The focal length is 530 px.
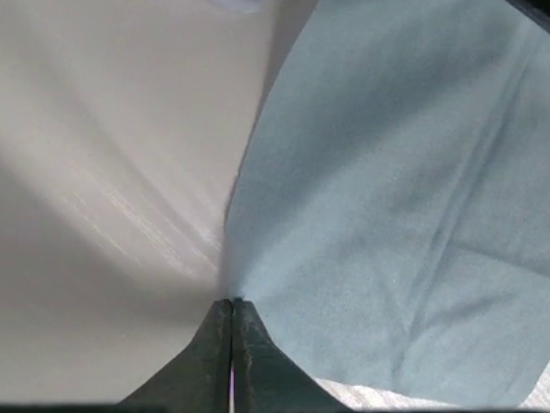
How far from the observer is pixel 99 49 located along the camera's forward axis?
0.412ft

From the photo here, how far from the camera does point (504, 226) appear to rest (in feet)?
0.571

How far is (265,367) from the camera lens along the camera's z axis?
94 mm

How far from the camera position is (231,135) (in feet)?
0.459

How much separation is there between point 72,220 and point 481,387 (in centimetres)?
14.9

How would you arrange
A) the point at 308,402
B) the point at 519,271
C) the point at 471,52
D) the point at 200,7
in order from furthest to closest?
the point at 519,271, the point at 471,52, the point at 200,7, the point at 308,402

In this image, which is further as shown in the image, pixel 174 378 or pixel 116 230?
pixel 116 230

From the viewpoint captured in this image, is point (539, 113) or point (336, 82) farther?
point (539, 113)

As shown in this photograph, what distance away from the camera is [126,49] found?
12.7cm

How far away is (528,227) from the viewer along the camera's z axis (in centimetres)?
17.7

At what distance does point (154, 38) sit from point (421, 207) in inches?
3.53

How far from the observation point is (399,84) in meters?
0.151

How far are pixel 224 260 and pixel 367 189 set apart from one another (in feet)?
0.149

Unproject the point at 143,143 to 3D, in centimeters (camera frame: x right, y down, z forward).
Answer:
(-3.3, -1.6, 13.3)

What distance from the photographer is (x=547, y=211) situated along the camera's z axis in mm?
178

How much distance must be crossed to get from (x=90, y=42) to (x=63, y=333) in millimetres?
74

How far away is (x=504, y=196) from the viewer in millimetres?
171

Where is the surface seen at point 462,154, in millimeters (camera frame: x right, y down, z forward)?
(55, -15, 162)

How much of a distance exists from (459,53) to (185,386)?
120 mm

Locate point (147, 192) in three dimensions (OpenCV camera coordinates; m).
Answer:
(-0.033, -0.004, 0.136)

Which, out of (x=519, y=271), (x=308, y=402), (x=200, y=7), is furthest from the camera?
(x=519, y=271)

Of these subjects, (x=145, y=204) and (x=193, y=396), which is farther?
(x=145, y=204)

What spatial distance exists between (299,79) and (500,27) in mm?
61
